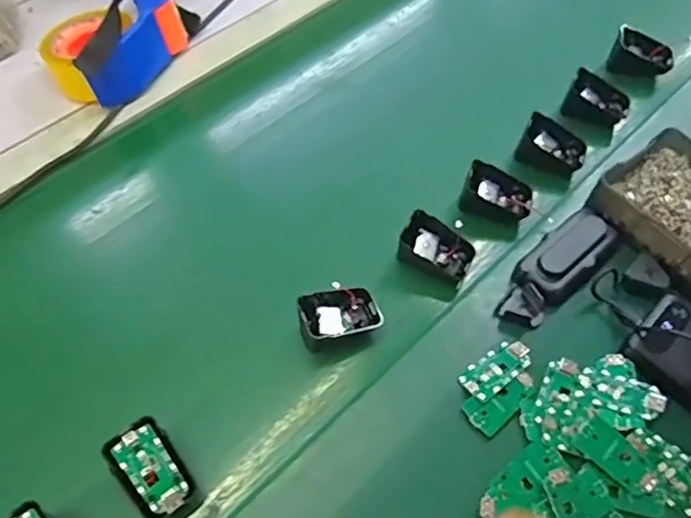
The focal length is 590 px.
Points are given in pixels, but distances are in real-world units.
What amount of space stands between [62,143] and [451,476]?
513 millimetres

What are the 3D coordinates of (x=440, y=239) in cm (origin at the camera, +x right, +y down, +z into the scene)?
(9.0, -1.8, 56.2)

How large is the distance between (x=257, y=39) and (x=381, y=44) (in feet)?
0.53

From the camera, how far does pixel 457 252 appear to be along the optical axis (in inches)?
21.90

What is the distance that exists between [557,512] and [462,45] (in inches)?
26.65

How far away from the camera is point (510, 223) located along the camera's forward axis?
602 millimetres

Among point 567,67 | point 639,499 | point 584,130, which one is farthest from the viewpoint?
point 567,67

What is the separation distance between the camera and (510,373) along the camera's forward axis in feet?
1.60

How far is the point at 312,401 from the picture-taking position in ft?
1.58

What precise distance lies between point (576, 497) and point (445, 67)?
0.65 metres

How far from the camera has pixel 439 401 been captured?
47.9cm

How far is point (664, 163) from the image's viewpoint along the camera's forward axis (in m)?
0.60

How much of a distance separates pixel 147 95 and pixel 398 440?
493mm

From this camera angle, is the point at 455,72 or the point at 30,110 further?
the point at 455,72

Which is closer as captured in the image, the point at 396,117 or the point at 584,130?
the point at 584,130

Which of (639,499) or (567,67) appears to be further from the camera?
(567,67)

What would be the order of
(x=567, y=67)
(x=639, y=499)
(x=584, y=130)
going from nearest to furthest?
(x=639, y=499)
(x=584, y=130)
(x=567, y=67)

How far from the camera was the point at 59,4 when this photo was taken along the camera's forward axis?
798 mm

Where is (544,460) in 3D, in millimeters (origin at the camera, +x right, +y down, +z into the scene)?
(153, 155, 452)

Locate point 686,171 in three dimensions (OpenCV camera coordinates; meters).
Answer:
(0.339, -0.086, 0.594)

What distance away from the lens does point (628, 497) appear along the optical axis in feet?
1.45

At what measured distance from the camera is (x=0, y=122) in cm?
67.5

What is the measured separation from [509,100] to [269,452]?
629mm
